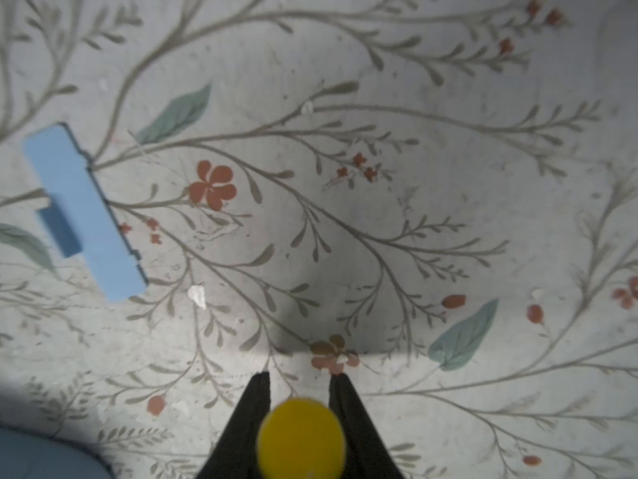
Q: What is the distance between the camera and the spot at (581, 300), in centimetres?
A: 10.9
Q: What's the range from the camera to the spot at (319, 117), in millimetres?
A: 86
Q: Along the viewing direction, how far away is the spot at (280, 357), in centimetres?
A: 11.1
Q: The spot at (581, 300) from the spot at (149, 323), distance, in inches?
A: 6.6
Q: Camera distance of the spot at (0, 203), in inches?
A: 3.5
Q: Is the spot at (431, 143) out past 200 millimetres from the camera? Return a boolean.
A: false
